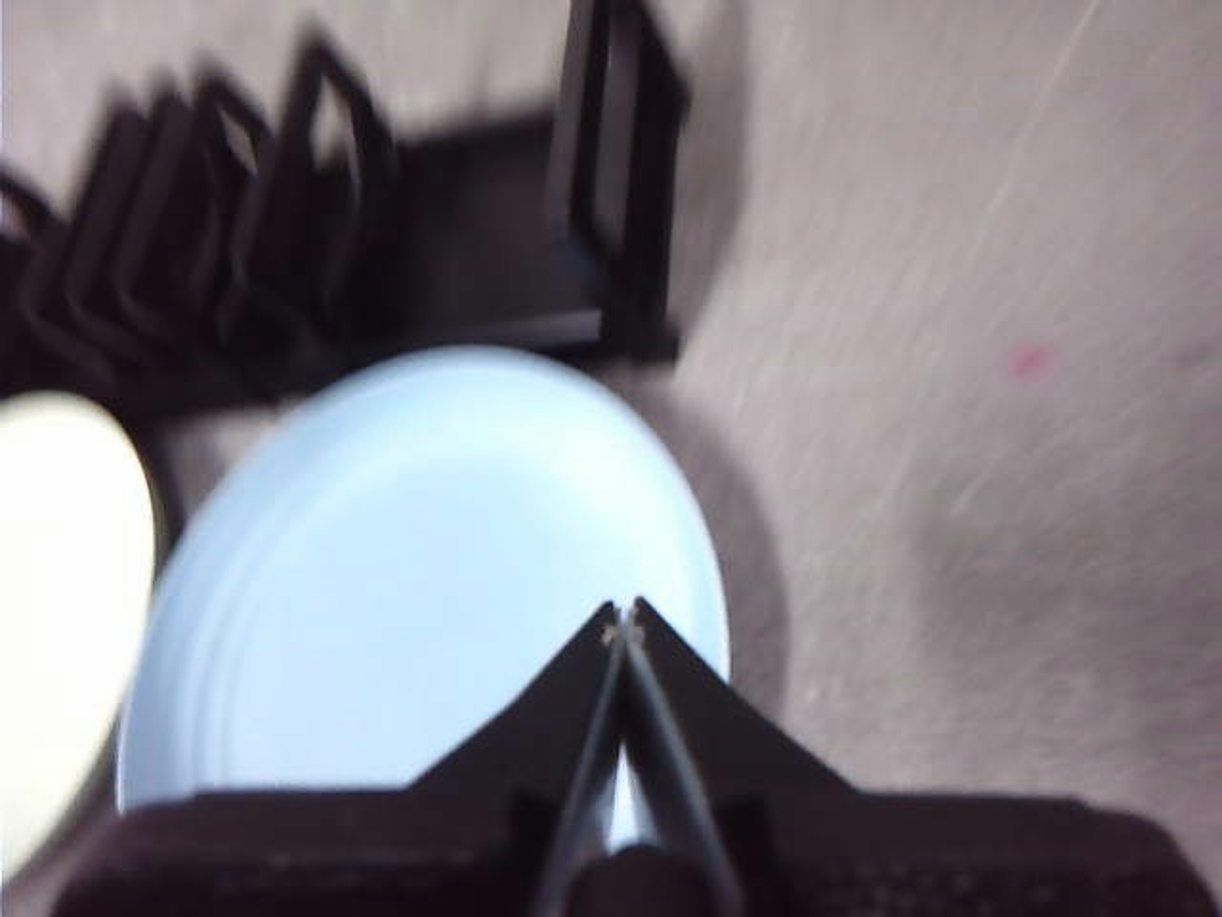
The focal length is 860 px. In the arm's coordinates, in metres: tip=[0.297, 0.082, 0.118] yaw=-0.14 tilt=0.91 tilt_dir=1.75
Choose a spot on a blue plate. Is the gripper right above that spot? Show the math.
Blue plate: at (371, 587)
Where the gripper would land: (778, 738)
Gap right in the picture ~ -0.138 m
Gap up in the picture ~ 0.057 m
Picture right, in the arm's axes = (cos(yaw), sin(yaw)) = (cos(-0.14), sin(-0.14)) = (0.990, -0.140)
Picture up, in the arm's axes = (-sin(yaw), cos(yaw)) = (0.140, 0.990)
Move = gap right * picture right + gap up * picture up = -0.138 * (0.990, -0.140) + 0.057 * (0.140, 0.990) = (-0.129, 0.076) m
New position = tip + move = (0.297, 0.082) + (-0.129, 0.076) = (0.168, 0.158) m
Distance to move = sqrt((-0.129)**2 + 0.076**2) = 0.150 m
Lined up (within 0.02 m)? 0.150 >= 0.02, so no
